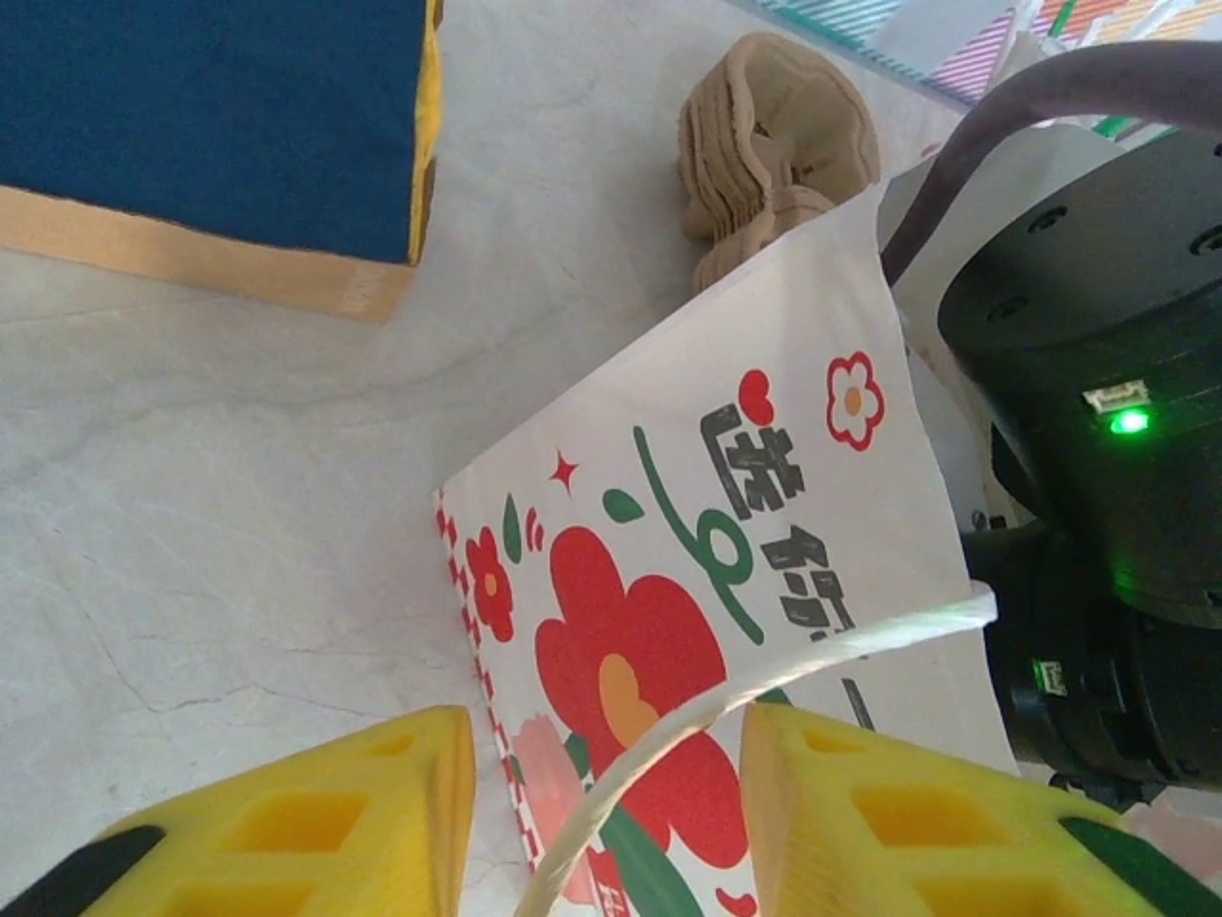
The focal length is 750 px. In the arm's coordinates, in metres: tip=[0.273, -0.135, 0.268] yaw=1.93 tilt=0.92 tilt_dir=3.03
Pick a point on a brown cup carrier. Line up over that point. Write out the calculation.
Brown cup carrier: pixel (778, 142)
Spot straight below the gripper: (285, 730)
Gap right in the picture ≈ 0.232 m
Gap up in the picture ≈ 0.336 m
Picture right, in the arm's axes = (cos(yaw), sin(yaw)) = (cos(1.93), sin(1.93)) = (-0.352, 0.936)
Picture up, in the arm's axes = (-sin(yaw), cos(yaw)) = (-0.936, -0.352)
Move = gap right × picture right + gap up × picture up = 0.232 × (-0.352, 0.936) + 0.336 × (-0.936, -0.352) = (-0.396, 0.099) m
Goal = tip + move = (0.273, -0.135) + (-0.396, 0.099) = (-0.123, -0.036) m
Length of the move = √((-0.396)² + 0.099²) = 0.408 m
Lined up already (within 0.02 m)? 0.408 ≥ 0.02, so no
